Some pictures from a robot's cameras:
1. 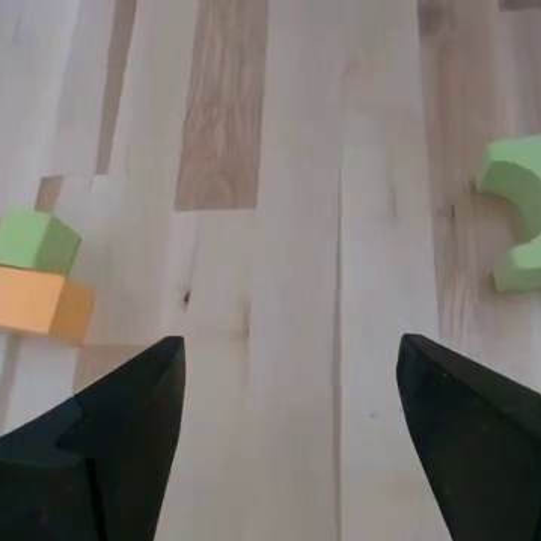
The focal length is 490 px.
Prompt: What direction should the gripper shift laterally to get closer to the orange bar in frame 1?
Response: left

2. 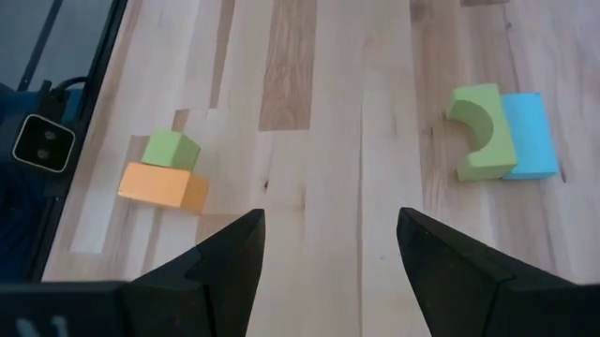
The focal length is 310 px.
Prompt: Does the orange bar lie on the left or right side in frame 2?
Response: left

